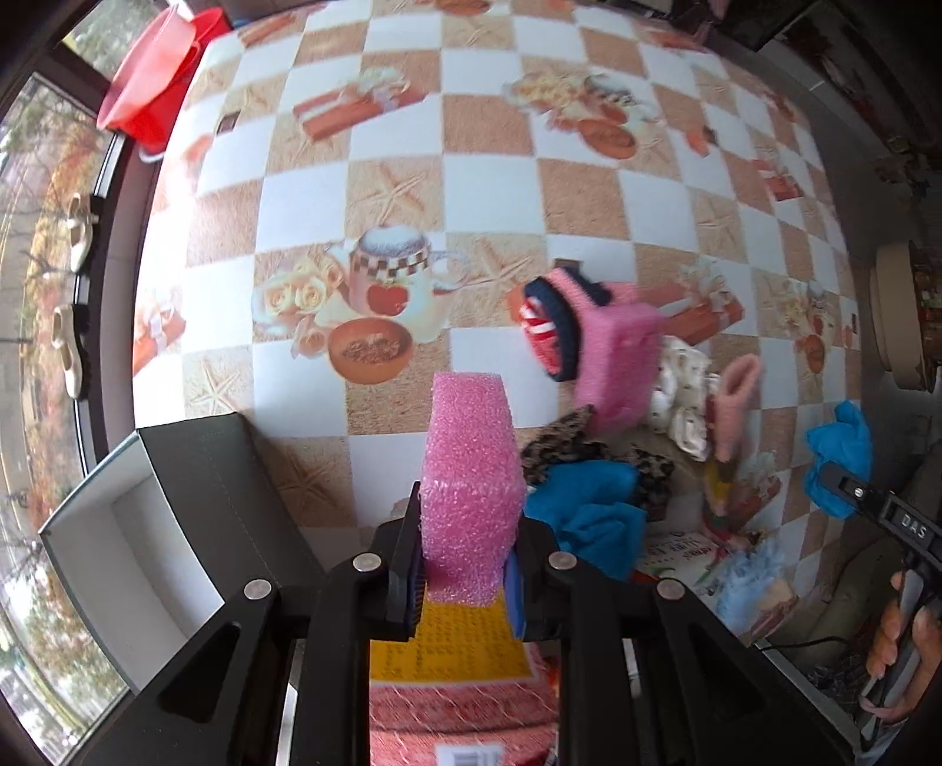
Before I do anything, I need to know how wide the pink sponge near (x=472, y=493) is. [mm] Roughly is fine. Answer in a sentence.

For the pink sponge near (x=472, y=493), the width is 23 millimetres.

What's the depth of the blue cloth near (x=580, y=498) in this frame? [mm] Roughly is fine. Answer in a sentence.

Seen from the camera, the blue cloth near (x=580, y=498) lies at a depth of 184 millimetres.

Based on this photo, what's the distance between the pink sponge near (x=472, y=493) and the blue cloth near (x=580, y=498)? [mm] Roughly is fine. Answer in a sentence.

The vector from the pink sponge near (x=472, y=493) to the blue cloth near (x=580, y=498) has a length of 130 millimetres.

